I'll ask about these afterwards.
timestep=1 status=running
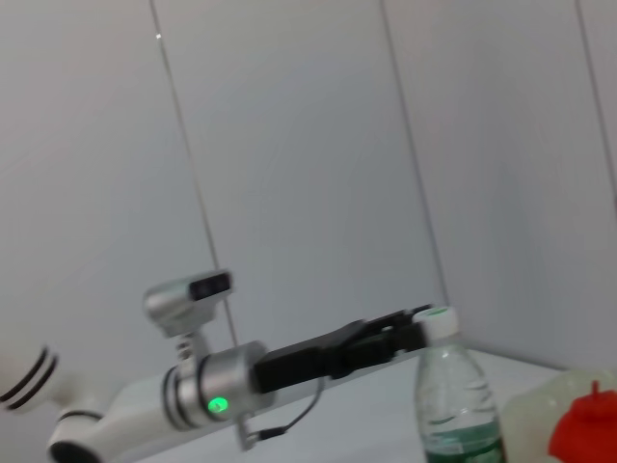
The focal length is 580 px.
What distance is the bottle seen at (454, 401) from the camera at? around 0.417 m
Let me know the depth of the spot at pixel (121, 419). around 0.489 m
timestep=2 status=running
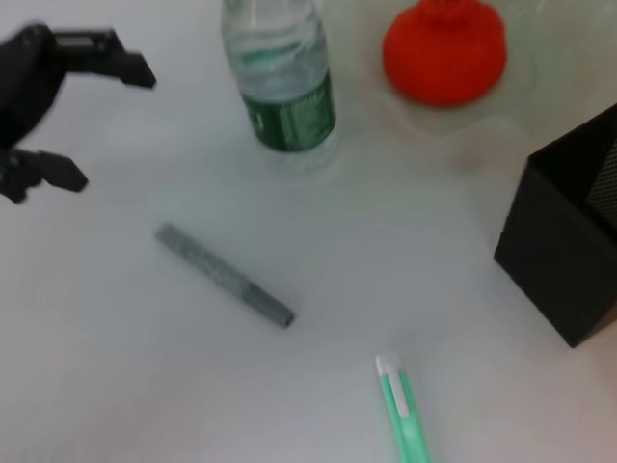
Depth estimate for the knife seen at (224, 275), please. around 0.370 m
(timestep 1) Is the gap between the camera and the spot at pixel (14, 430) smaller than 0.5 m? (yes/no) no
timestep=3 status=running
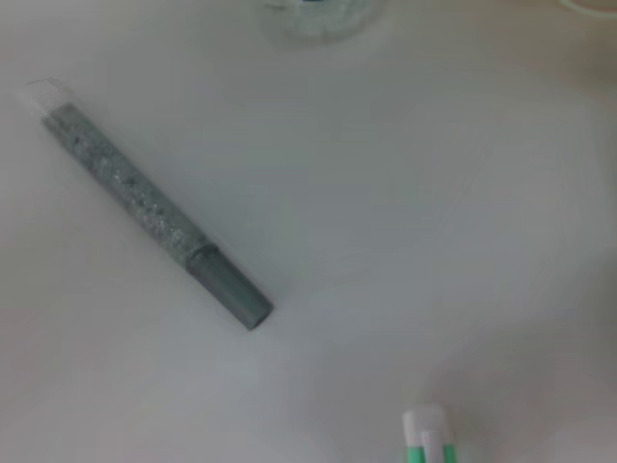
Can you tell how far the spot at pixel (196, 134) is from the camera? around 0.228 m
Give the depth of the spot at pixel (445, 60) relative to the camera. around 0.232 m
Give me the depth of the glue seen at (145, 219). around 0.211 m
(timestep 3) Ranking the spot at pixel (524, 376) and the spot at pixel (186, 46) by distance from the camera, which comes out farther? the spot at pixel (186, 46)
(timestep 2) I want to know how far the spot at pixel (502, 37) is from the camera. around 0.407 m
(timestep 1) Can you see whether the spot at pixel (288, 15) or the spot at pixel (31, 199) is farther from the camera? the spot at pixel (288, 15)
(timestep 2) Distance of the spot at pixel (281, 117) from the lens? around 0.354 m
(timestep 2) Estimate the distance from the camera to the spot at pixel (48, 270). around 0.397 m
